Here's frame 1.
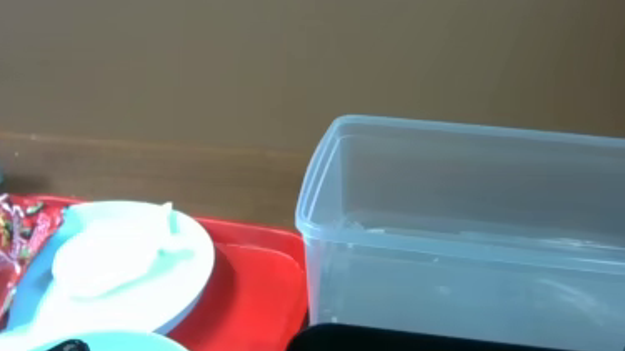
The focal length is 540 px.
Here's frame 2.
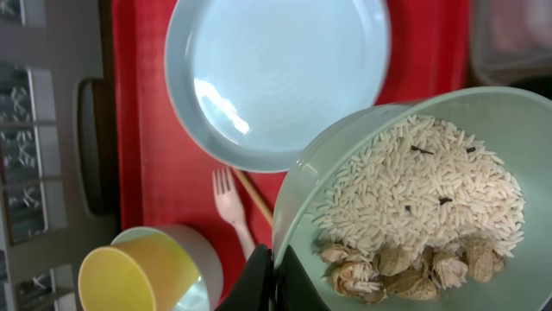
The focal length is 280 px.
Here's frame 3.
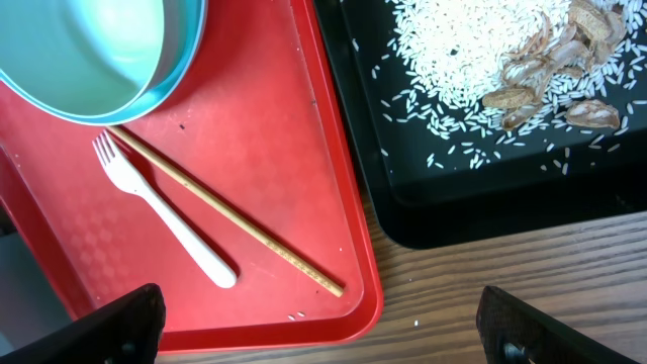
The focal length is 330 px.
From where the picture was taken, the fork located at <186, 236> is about 262mm away.
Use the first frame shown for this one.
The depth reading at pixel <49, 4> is 604mm.
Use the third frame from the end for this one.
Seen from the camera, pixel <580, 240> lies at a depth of 446mm.
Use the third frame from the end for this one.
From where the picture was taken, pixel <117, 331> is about 295mm away.
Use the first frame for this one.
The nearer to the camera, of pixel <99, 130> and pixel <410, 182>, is pixel <410, 182>.
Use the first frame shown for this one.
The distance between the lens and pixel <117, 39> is 612mm.
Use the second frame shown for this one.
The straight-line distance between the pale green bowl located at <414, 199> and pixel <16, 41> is 320mm.
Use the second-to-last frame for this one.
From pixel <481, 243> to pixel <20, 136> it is 329mm.
